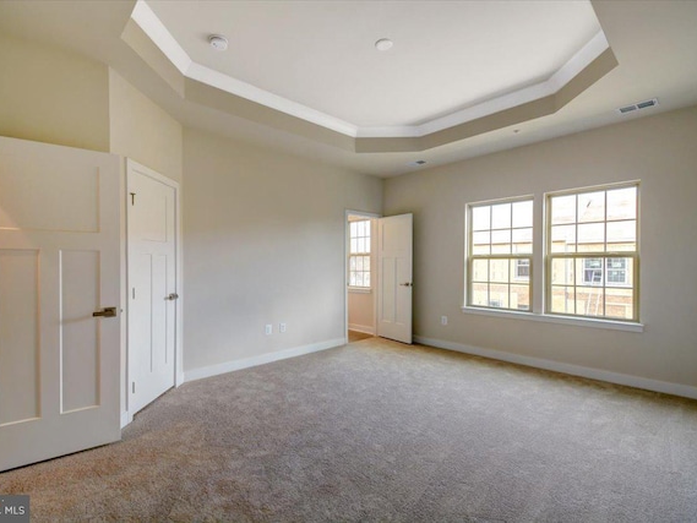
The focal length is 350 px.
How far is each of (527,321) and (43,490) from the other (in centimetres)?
483

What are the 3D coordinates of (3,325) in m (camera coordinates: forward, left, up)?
(2.06, 2.12, -0.39)

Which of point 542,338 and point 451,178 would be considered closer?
point 542,338

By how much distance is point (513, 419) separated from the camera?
296 cm

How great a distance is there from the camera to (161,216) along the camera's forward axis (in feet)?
10.9

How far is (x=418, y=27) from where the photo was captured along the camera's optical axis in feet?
8.74

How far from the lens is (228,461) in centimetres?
228

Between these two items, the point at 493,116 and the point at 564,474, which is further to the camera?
the point at 493,116

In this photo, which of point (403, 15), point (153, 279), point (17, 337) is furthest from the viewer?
point (153, 279)

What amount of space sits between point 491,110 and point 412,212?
6.76 ft

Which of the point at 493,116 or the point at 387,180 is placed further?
the point at 387,180

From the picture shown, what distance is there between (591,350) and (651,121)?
2.49 metres

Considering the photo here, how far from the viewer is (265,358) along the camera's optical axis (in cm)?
443

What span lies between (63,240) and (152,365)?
4.77 ft

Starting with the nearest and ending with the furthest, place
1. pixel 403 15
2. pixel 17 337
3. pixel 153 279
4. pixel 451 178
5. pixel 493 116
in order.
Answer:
1. pixel 17 337
2. pixel 403 15
3. pixel 153 279
4. pixel 493 116
5. pixel 451 178

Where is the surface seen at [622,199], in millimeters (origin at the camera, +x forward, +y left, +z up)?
(3934, -3004, 685)

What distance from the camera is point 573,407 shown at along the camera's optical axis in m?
3.22

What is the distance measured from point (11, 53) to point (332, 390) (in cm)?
363

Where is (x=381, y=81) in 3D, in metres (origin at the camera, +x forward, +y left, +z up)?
(3.45, -0.32, 1.78)

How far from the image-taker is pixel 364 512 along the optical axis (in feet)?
6.03

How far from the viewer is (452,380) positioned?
3906 millimetres

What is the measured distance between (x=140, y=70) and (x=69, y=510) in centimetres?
292

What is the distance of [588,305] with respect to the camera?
4.15 m
